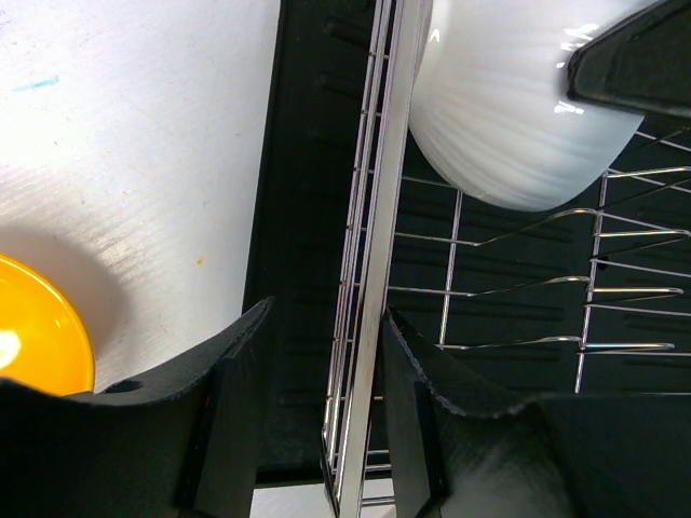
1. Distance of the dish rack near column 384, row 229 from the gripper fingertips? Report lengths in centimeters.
3.7 cm
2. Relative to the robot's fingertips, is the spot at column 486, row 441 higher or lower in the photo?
lower
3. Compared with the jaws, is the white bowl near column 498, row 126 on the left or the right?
right
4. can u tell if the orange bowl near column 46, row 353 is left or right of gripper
left
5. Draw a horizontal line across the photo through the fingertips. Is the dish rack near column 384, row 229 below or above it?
above
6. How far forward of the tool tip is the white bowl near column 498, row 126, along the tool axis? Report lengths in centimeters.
3.8 cm
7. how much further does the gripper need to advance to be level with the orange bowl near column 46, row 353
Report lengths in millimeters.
13 mm
